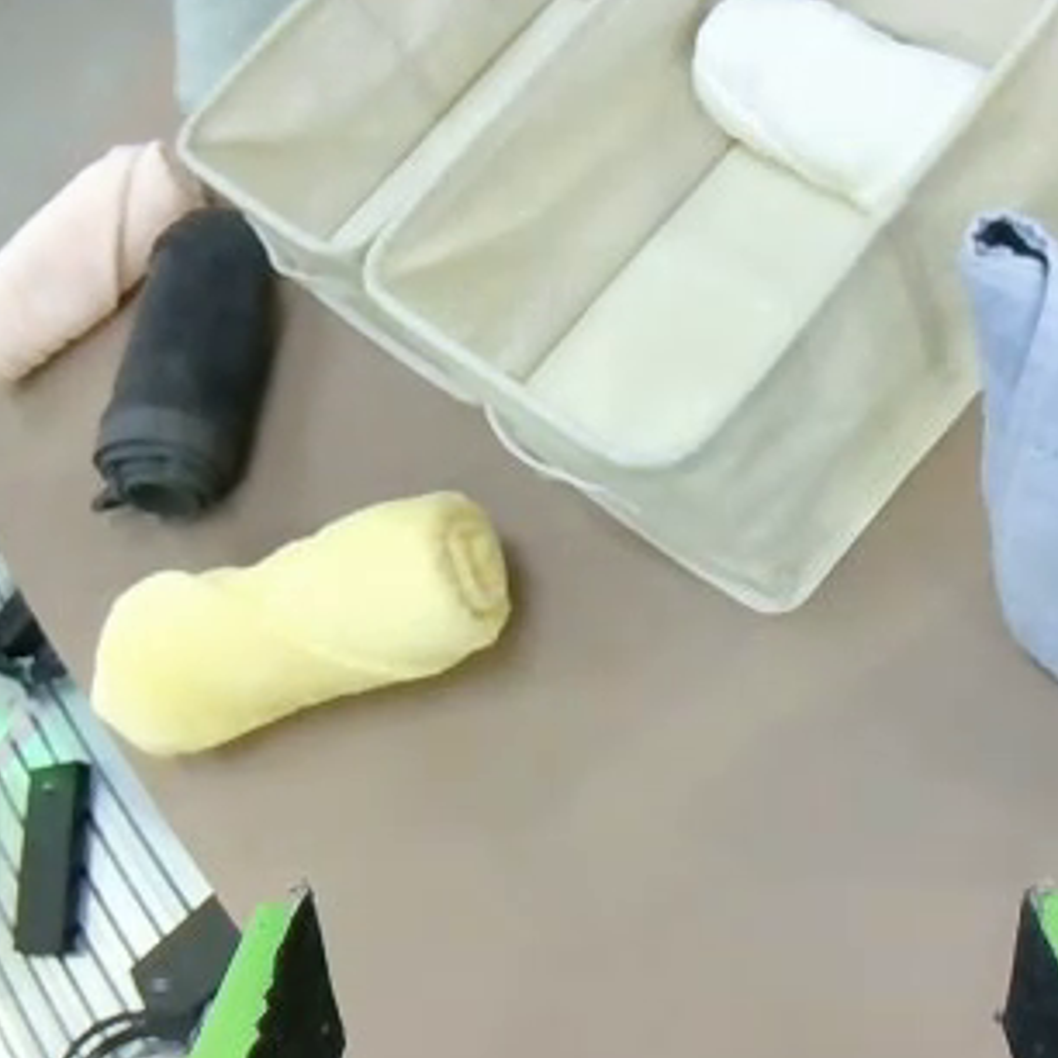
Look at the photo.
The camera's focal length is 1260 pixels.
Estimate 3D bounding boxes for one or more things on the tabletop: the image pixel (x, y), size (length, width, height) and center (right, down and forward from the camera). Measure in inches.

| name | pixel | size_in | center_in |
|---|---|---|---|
| yellow rolled towel | [409, 589] | [9.0, 3.0, 3.0] | [-4.5, 2.3, 24.7] |

